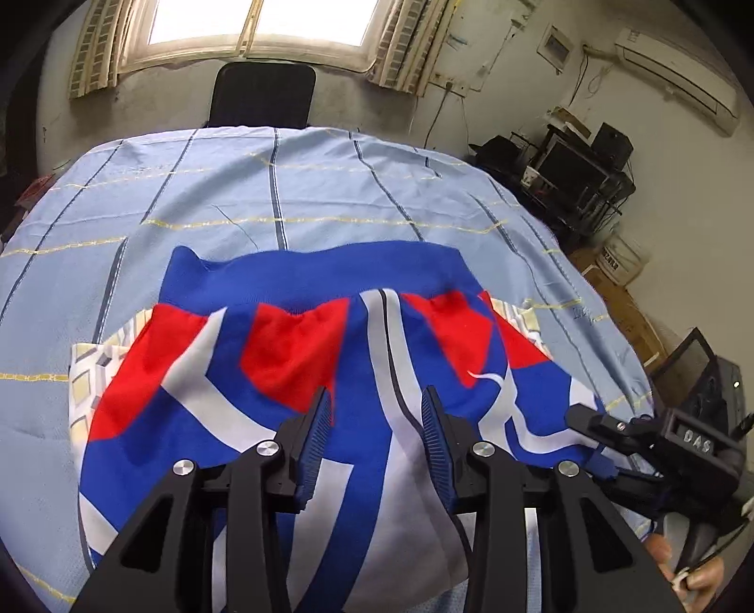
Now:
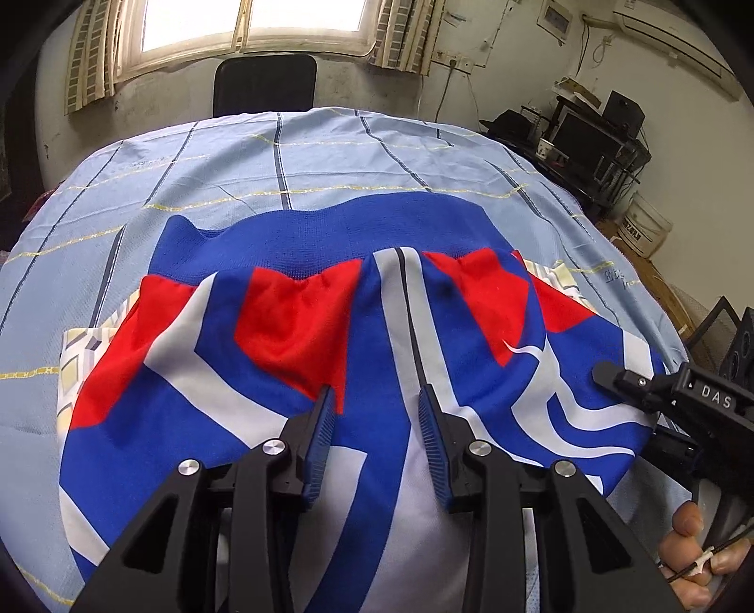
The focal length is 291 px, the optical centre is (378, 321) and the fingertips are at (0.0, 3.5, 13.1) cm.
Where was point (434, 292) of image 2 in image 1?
[410, 327]
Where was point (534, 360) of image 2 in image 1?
[496, 386]
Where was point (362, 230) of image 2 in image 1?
[351, 272]
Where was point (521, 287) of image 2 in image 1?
[486, 326]
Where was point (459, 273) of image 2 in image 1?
[432, 312]
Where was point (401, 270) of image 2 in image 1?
[383, 308]
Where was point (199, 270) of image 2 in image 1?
[207, 302]
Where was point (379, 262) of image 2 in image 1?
[365, 301]
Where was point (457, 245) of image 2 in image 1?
[431, 287]
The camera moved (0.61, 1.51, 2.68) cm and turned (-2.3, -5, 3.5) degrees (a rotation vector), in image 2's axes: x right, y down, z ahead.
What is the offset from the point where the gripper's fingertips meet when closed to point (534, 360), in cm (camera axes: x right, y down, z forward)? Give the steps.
Same point in image 1: (496, 386)
Lens distortion: too large to triangulate
Depth by eye: about 11.9 cm
Right of the camera: about 7.2 cm
Down from the camera: about 1.8 cm
Offset = (right, down, depth) - fingertips = (7.2, 1.8, 11.9) - (0.0, 3.5, 13.1) = (7.2, -1.7, -1.2) cm
Is that point where the fingertips would close? no
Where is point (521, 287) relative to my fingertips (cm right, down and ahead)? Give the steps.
Same point in image 1: (486, 326)
Lens distortion: too large to triangulate
Depth by eye: about 15.2 cm
Right of the camera: about 8.2 cm
Down from the camera: about -2.0 cm
Offset = (right, down, depth) - fingertips = (8.2, -2.0, 15.2) - (0.0, 3.5, 13.1) = (8.2, -5.5, 2.1) cm
Is that point where the fingertips would close? no
